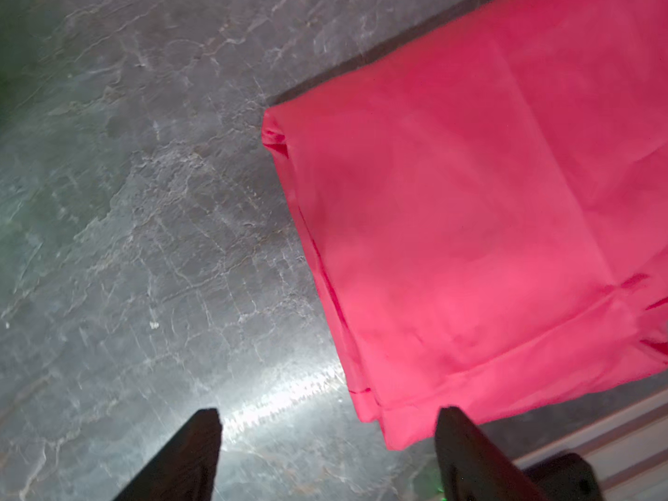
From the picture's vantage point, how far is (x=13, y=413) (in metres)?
0.206

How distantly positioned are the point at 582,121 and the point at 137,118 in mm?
268

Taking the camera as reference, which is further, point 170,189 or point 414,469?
point 414,469

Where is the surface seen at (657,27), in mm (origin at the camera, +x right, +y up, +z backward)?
(177, 114, -178)

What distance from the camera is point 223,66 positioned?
0.677 feet

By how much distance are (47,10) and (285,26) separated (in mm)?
152

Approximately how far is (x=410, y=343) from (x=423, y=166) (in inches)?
3.66

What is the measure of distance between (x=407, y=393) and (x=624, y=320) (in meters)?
0.130

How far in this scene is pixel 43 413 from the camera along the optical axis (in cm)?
20.7

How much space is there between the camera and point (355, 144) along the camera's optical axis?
17.1 centimetres

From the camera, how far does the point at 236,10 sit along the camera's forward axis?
0.673 feet

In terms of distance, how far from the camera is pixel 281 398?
0.218 metres

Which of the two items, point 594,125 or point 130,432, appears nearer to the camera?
point 594,125

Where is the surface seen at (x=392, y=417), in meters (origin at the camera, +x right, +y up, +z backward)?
(0.034, -0.091, -0.186)

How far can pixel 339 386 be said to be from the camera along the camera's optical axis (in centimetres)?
22.1

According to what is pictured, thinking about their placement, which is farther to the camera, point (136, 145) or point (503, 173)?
point (136, 145)

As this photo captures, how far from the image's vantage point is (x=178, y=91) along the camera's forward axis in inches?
8.06

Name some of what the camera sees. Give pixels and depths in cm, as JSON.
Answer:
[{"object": "folded red cloth", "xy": [512, 217], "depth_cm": 17.8}]
